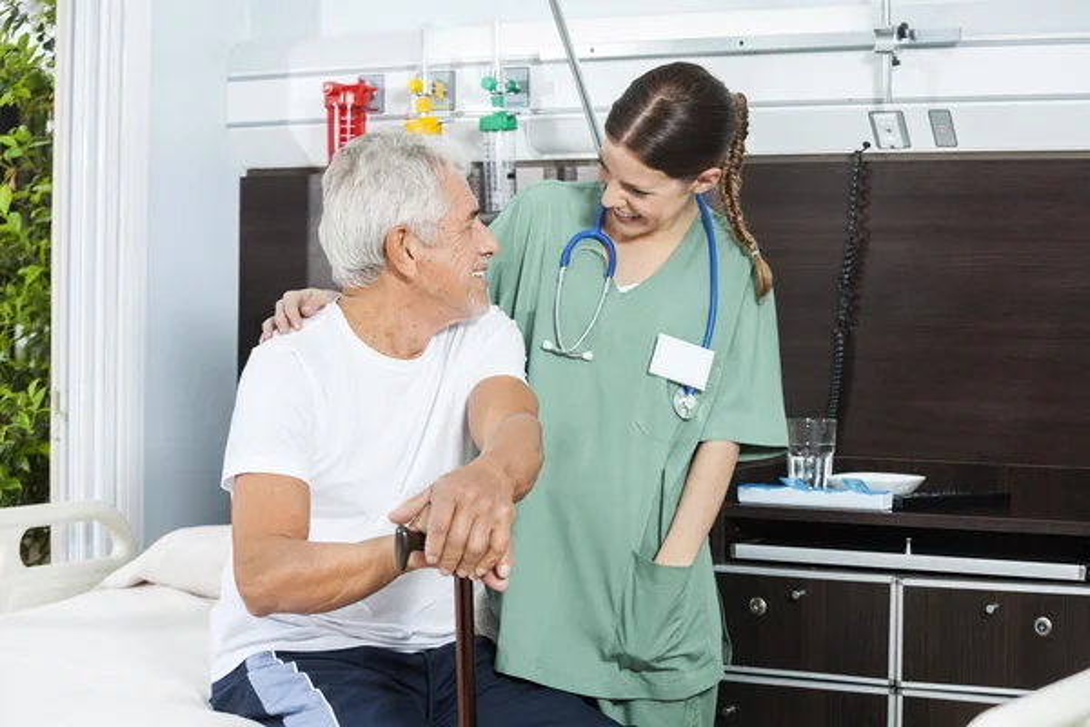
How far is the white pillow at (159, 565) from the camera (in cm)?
259.2
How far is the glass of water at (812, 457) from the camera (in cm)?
283.6
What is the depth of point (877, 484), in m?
2.812
